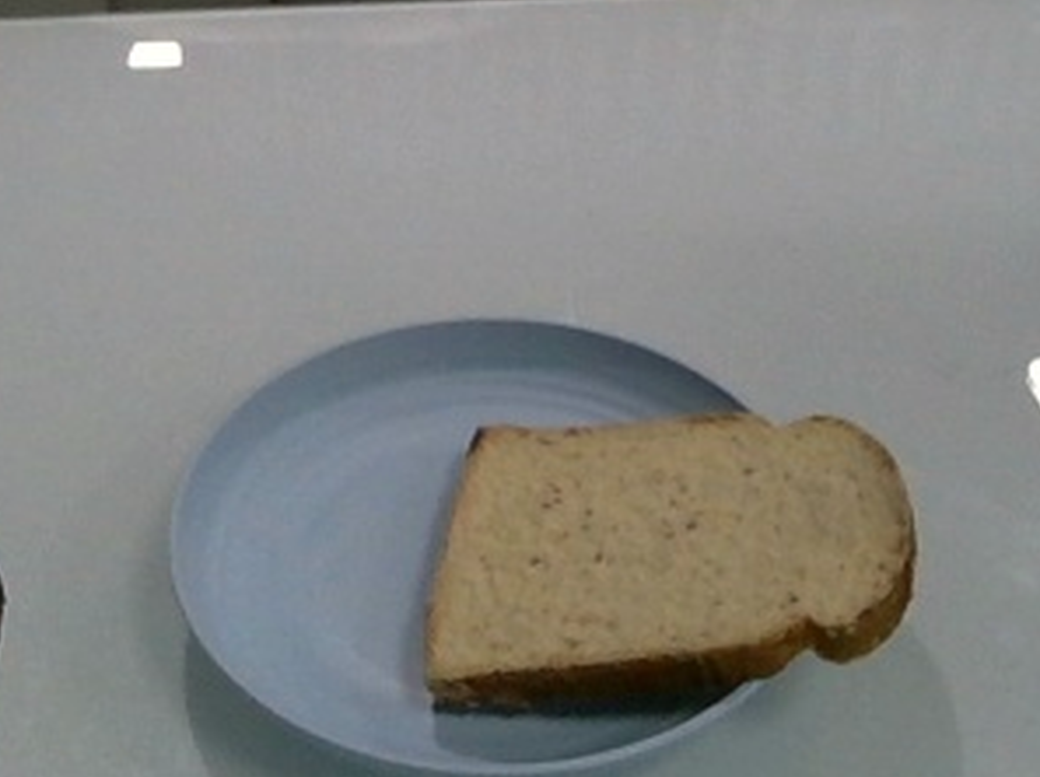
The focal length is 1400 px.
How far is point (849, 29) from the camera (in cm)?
81.4
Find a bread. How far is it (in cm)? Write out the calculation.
Position in the image: (632, 558)
Endpoints: (439, 571), (911, 543)
Apparent span = √((911 - 439)² + (571 - 543)²) = 473 px
Real span ≈ 13.4 cm
Distance from the camera = focal length × real span / apparent span = 1400 × 13.4 / 473 = 39.7 cm
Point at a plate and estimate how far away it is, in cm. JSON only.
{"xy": [313, 505], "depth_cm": 46.7}
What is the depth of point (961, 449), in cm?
48.6
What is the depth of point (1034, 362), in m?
0.527
